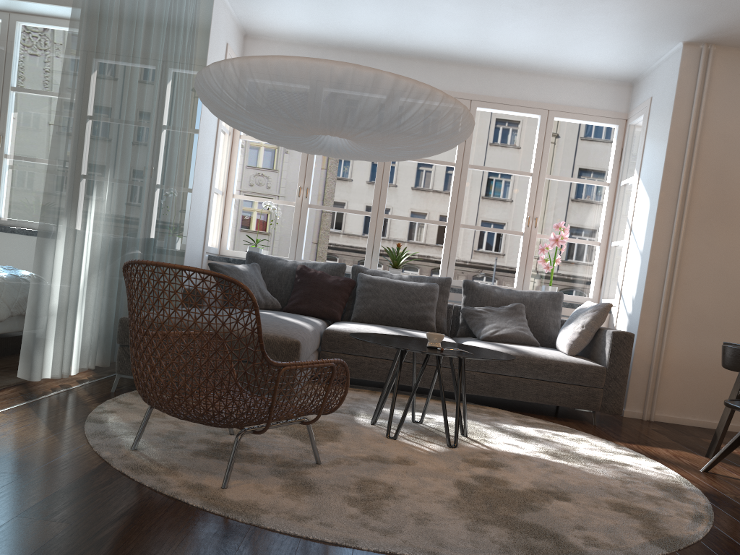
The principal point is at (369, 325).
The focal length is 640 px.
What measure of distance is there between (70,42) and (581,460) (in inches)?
122

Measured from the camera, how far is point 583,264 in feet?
173

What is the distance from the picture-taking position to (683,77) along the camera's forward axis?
15.4ft

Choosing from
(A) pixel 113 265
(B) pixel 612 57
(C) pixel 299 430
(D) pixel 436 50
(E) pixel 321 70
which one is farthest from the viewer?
(D) pixel 436 50

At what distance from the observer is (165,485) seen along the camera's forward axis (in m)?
2.05

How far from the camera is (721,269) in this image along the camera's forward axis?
4.76m

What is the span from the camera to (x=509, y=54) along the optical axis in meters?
5.32

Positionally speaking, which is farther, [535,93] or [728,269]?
[535,93]

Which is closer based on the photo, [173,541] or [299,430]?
[173,541]

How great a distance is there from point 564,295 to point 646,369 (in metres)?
1.15

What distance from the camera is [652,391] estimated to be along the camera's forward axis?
4826 millimetres

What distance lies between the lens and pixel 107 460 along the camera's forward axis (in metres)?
2.23

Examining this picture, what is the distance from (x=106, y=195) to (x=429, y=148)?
1.74 metres

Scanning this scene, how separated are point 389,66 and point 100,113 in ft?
10.2

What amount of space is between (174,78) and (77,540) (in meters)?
3.38

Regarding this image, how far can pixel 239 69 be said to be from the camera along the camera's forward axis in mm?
2794

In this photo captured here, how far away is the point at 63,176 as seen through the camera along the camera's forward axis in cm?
295

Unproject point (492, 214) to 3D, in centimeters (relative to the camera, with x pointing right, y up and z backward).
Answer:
(1109, 1001, -5785)

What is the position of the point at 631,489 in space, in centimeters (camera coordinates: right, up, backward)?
(112, -71, -275)

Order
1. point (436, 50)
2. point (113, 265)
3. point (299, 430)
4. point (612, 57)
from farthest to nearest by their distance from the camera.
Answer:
point (436, 50), point (612, 57), point (113, 265), point (299, 430)

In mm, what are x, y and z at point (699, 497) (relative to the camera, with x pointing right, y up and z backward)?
(1426, -745, -2769)

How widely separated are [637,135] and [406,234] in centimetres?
3446
